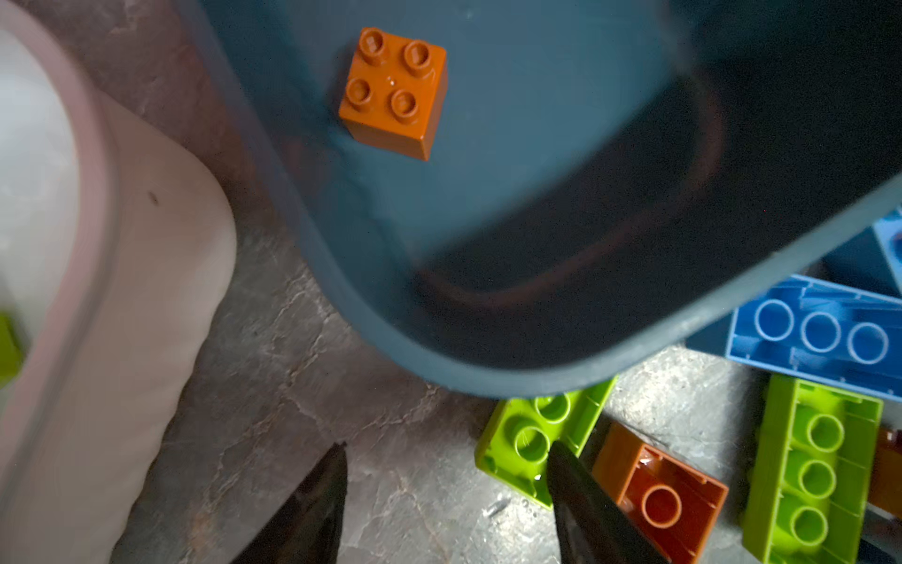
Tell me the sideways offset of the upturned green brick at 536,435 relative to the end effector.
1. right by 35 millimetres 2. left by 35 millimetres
1
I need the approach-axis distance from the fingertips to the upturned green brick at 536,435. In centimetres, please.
2.2 centimetres
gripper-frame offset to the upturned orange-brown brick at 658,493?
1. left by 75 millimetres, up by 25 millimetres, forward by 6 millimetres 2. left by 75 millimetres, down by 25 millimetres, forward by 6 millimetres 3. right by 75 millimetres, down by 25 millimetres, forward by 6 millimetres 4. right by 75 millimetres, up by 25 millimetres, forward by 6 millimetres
3
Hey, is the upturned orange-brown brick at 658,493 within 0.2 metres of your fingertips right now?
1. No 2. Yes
2
